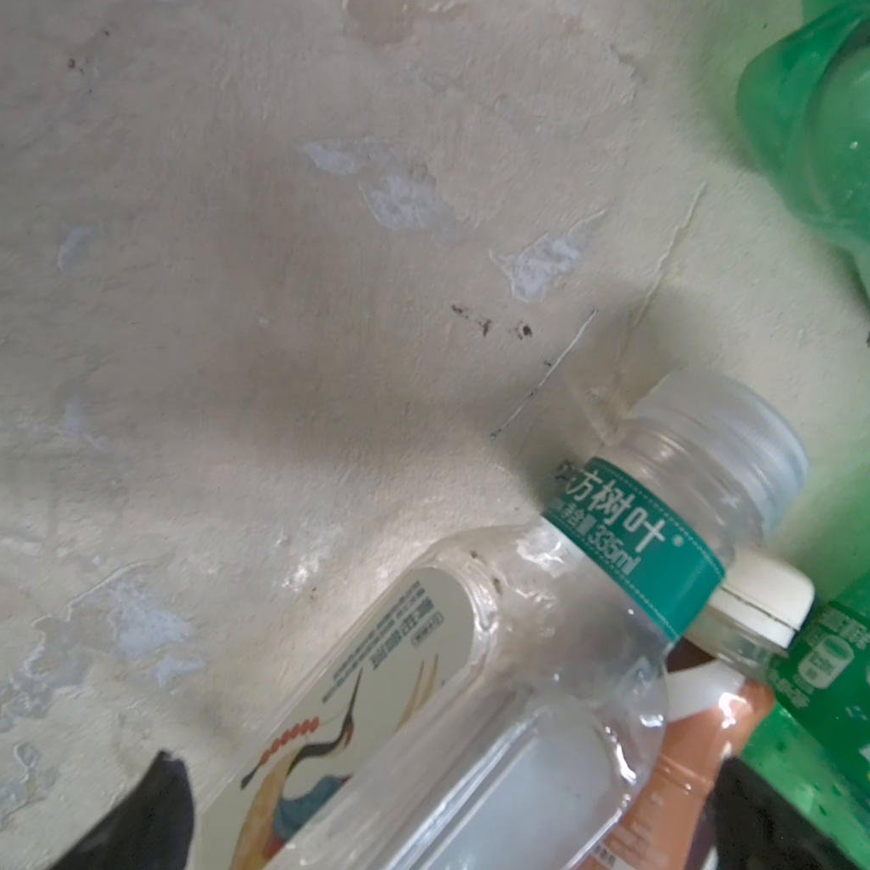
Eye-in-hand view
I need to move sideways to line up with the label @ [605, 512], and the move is 3 cm to the right.
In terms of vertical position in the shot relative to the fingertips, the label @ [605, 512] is further up.
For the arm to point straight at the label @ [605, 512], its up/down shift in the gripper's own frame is 2 cm up.
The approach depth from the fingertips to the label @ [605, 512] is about 5 cm.
